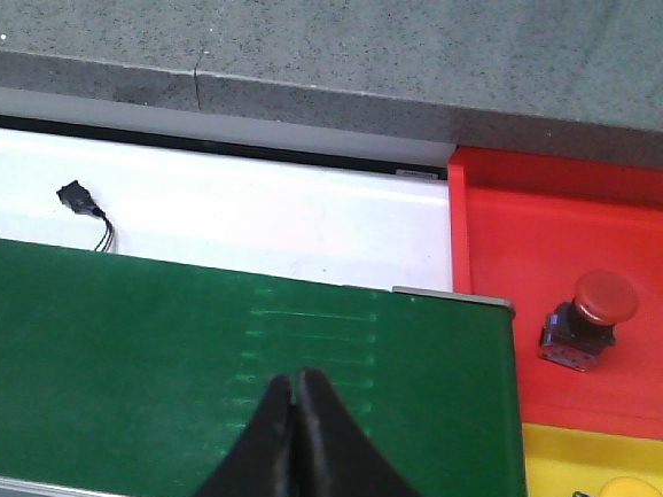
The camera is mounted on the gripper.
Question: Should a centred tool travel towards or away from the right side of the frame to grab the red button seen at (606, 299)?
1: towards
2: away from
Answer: 1

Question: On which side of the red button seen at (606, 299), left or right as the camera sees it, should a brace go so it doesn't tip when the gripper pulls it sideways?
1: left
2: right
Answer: 1

